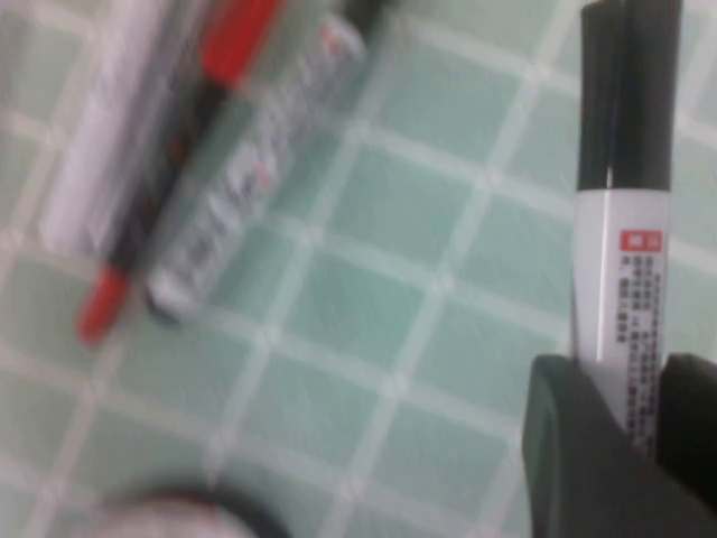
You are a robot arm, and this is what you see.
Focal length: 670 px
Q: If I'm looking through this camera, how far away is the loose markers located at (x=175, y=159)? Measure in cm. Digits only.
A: 23.4
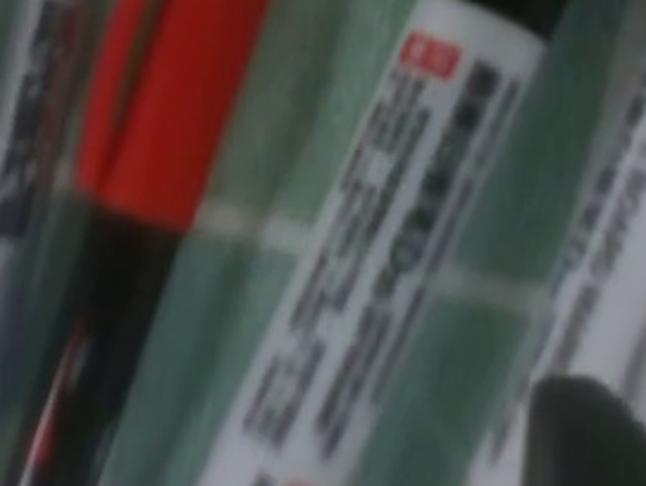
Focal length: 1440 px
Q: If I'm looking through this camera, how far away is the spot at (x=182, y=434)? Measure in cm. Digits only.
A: 17.8
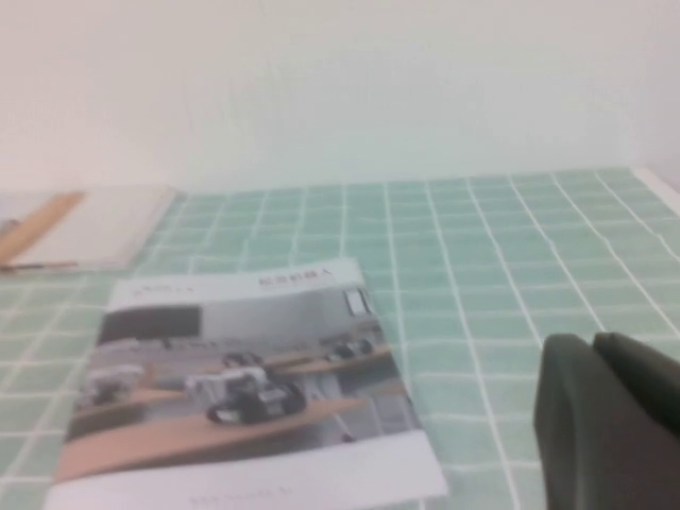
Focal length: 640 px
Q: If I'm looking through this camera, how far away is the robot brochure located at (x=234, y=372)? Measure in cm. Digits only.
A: 43.7
